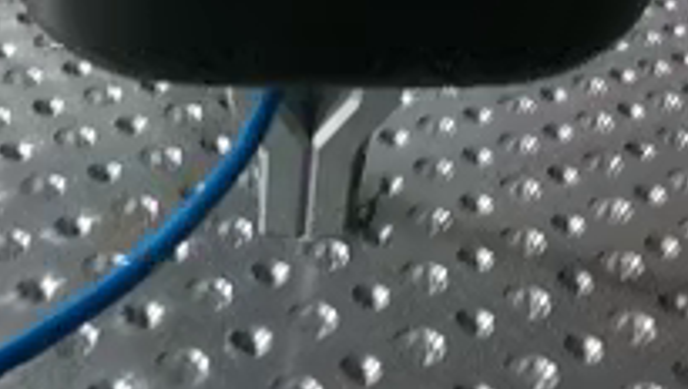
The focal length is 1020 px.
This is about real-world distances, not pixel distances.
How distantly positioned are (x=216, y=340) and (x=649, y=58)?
18.3 cm

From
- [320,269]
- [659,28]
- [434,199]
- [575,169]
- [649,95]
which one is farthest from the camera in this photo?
[659,28]

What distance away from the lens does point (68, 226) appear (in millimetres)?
199

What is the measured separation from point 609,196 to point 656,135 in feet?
0.125

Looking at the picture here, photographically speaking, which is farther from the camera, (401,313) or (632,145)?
(632,145)

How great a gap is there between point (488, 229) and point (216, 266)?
62 millimetres

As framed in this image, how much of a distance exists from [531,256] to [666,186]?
51mm

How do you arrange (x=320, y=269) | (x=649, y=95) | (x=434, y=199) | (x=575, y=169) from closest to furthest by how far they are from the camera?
(x=320, y=269) < (x=434, y=199) < (x=575, y=169) < (x=649, y=95)

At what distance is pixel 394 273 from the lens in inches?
8.07

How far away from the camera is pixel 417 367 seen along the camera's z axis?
7.28 inches

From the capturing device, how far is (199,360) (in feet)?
0.574

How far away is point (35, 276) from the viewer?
0.183 metres

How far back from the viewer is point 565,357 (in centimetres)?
19.5

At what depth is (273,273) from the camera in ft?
0.651

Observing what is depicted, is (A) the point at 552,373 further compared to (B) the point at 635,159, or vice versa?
(B) the point at 635,159

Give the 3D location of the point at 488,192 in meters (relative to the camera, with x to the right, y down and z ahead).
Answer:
(0.032, 0.000, 0.235)

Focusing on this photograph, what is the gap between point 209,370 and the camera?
0.173 metres

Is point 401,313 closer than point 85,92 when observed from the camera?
Yes

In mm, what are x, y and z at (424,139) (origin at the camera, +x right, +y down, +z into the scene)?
(19, -13, 249)

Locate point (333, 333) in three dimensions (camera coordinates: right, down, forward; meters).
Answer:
(-0.002, 0.025, 0.188)

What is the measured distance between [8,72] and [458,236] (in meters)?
0.113

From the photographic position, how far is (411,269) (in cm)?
20.6

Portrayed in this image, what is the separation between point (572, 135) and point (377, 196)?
65 mm
